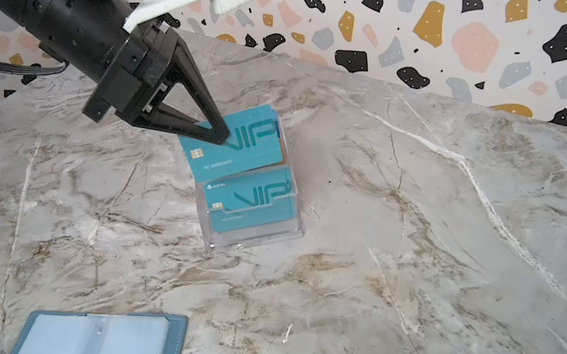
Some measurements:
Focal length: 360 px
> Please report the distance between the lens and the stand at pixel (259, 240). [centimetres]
Roughly 37.7 centimetres.
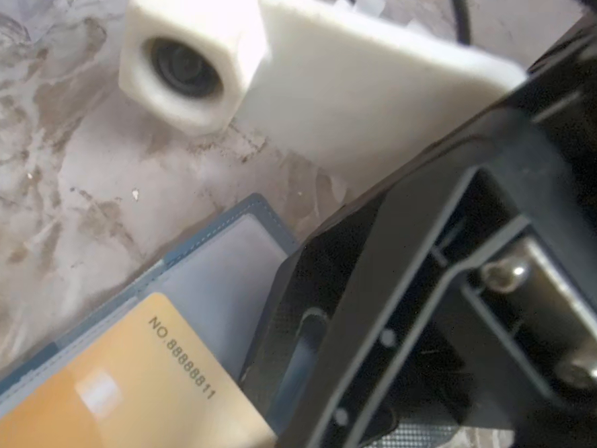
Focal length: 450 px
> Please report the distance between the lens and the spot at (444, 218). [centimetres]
Roughly 8.8 centimetres.
